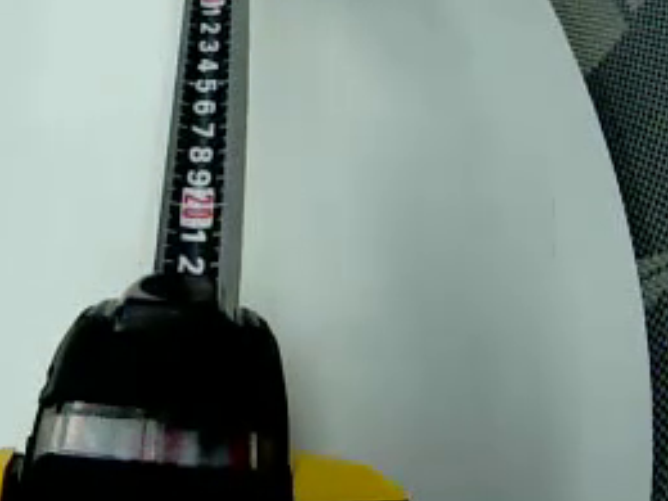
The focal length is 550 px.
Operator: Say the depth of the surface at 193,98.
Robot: 197 mm
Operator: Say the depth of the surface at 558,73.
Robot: 250 mm
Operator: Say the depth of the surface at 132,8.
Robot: 213 mm
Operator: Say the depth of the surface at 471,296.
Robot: 193 mm
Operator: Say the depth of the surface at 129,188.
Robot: 180 mm
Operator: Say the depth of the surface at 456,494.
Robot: 167 mm
